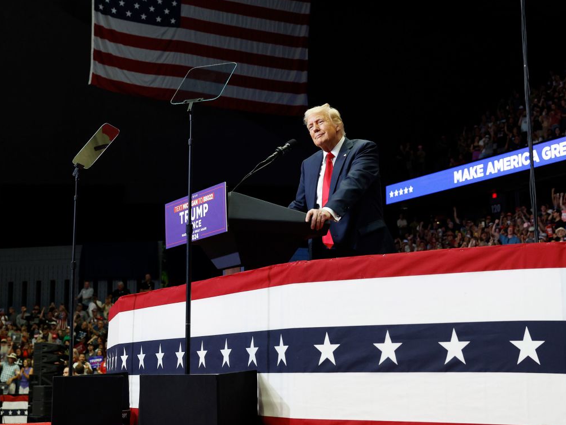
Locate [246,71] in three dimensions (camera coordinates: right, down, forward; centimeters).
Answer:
(-82, -318, 1645)

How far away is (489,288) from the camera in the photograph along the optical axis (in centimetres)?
293

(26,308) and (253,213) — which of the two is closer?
(253,213)

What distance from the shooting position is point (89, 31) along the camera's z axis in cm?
1618

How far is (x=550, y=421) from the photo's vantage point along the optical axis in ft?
8.87

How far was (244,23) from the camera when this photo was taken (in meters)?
16.3

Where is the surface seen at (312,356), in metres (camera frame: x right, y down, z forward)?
(0.14, 0.66, 3.30)

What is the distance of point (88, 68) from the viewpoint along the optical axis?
1672 cm

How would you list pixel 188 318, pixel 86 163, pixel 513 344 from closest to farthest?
1. pixel 513 344
2. pixel 188 318
3. pixel 86 163

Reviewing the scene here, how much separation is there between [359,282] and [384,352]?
1.08 ft

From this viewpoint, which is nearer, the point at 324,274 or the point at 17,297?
the point at 324,274

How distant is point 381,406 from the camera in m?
3.06

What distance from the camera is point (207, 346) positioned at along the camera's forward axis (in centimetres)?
391

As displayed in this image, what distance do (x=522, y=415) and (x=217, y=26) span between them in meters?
14.5

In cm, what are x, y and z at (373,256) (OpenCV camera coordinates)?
(40, 19, 322)

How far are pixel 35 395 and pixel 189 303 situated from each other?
4921mm

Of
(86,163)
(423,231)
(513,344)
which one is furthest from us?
(423,231)

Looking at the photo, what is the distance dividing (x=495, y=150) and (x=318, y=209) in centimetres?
1349

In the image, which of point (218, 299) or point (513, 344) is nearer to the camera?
point (513, 344)

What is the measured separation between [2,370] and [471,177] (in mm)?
10547

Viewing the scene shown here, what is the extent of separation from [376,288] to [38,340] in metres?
13.8

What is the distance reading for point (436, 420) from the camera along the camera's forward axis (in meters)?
2.92

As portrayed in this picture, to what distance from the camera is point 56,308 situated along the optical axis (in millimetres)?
19510
